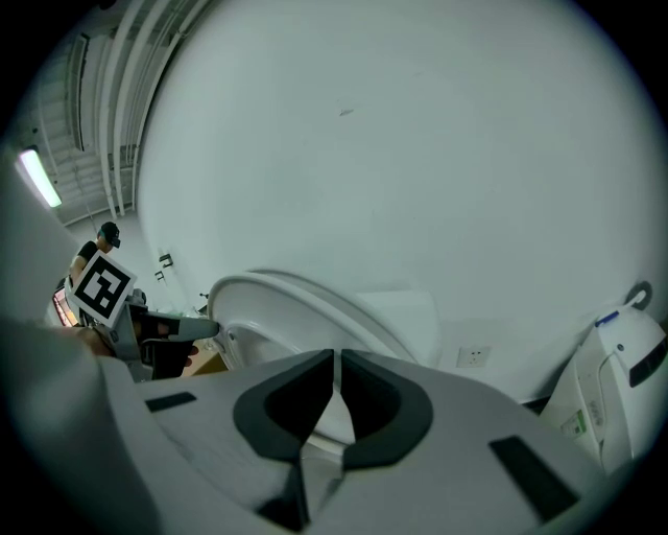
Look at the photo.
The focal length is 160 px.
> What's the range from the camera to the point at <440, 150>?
8 inches
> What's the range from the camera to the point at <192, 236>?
24 inches
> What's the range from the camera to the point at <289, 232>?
15 inches
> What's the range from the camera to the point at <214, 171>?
16 inches
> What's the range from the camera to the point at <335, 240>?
13 inches
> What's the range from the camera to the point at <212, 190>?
17 inches
